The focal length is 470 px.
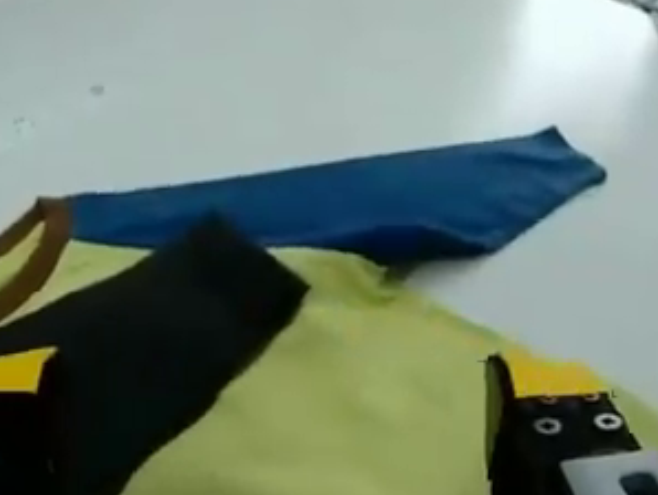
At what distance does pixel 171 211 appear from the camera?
28.4cm

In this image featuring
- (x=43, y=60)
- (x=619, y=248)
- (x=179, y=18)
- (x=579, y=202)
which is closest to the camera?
(x=619, y=248)

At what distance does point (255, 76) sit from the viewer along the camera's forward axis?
45.1cm

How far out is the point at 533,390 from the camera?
0.335 ft

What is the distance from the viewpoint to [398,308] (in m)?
0.257

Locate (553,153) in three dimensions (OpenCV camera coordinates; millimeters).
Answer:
(213, -79, 402)

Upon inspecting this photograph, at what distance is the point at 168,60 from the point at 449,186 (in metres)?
0.329

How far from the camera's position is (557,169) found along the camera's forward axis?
0.385 meters

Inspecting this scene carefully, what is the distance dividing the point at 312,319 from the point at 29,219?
0.187 meters

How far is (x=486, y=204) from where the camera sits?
334 mm

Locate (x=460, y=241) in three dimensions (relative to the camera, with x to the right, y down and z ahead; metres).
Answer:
(0.081, -0.001, 0.282)

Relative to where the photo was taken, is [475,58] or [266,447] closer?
[266,447]

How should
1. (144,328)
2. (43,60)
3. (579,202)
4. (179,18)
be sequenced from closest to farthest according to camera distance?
1. (144,328)
2. (579,202)
3. (43,60)
4. (179,18)

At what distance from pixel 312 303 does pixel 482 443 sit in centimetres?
11.2

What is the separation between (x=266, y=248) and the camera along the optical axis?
0.855ft

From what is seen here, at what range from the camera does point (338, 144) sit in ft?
1.224

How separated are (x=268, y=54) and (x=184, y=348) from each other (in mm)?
389

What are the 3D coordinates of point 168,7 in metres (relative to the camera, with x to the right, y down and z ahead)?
(-0.235, -0.347, 0.596)

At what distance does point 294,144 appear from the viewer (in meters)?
0.366

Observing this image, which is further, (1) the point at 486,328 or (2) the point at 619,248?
(2) the point at 619,248

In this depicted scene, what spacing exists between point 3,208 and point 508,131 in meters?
0.441

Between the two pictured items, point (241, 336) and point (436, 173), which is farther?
point (436, 173)

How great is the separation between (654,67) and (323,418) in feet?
2.980
